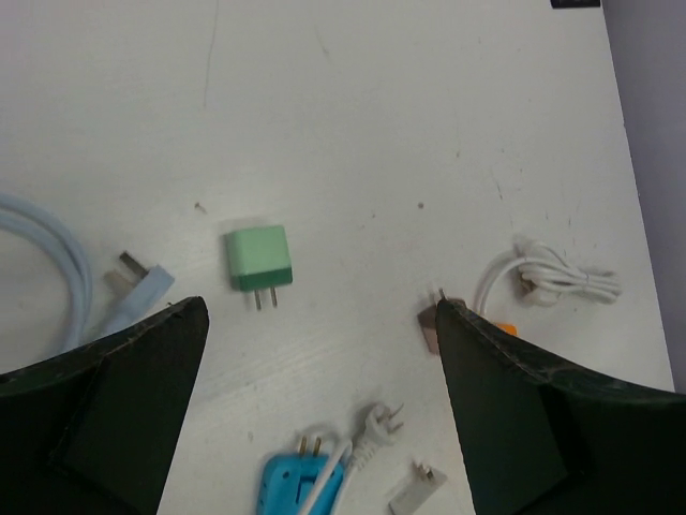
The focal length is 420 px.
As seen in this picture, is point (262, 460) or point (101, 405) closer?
point (101, 405)

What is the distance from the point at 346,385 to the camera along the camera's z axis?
36.4cm

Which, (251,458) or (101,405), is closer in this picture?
(101,405)

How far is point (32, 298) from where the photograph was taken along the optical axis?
259 millimetres

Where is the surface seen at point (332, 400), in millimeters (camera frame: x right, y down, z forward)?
(-2, 118, 358)

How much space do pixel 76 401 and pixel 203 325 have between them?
2.87 inches

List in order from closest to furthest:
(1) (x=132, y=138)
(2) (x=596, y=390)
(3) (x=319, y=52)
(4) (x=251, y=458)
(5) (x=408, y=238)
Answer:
(2) (x=596, y=390), (1) (x=132, y=138), (4) (x=251, y=458), (3) (x=319, y=52), (5) (x=408, y=238)

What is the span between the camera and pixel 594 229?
1.770 ft

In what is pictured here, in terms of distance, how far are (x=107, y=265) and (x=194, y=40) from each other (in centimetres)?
17.5

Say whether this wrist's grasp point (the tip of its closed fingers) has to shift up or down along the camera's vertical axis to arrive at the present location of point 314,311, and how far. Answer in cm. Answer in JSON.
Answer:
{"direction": "down", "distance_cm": 2.5}

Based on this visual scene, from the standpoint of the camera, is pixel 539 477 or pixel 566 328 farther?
pixel 566 328

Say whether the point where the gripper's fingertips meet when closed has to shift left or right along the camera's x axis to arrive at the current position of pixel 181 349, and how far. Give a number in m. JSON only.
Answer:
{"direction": "left", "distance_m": 0.041}

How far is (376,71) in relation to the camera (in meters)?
0.38

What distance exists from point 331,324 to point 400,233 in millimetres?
108

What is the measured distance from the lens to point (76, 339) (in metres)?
0.27

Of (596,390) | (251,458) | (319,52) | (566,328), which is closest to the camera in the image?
(596,390)

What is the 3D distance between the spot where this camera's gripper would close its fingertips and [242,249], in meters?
0.16

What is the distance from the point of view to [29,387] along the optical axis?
0.234ft

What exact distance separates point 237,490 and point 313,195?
0.782 feet

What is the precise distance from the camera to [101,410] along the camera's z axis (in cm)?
8.5

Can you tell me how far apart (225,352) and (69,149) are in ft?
0.57

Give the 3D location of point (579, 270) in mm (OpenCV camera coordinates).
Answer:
(276, 10, 472)

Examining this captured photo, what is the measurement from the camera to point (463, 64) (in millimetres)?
434

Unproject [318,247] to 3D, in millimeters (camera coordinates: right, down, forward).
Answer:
(-13, -12, 353)

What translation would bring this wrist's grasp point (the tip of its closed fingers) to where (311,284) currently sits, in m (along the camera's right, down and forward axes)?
(-0.014, 0.002, 0.200)

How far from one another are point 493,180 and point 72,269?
0.40 metres

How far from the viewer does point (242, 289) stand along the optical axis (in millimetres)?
299
